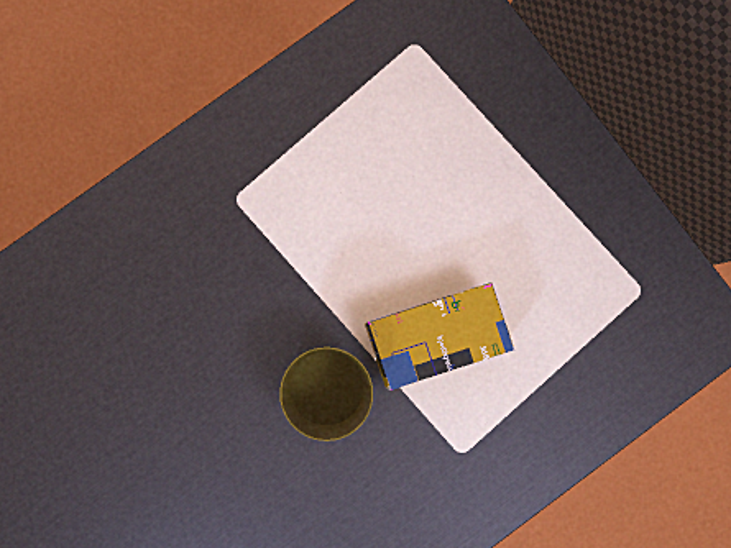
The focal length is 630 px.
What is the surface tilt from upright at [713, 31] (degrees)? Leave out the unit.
0
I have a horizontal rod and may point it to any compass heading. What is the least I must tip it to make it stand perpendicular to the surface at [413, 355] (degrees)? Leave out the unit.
90
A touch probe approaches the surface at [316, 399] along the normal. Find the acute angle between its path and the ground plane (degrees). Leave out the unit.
90
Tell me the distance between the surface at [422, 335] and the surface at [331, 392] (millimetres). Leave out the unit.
113
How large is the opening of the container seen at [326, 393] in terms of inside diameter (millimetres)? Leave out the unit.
80
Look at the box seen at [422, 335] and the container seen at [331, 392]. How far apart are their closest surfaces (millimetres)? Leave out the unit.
16
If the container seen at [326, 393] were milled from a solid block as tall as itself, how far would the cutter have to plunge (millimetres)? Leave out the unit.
80
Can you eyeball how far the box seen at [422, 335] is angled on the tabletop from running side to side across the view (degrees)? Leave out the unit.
18
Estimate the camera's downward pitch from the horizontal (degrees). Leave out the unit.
82
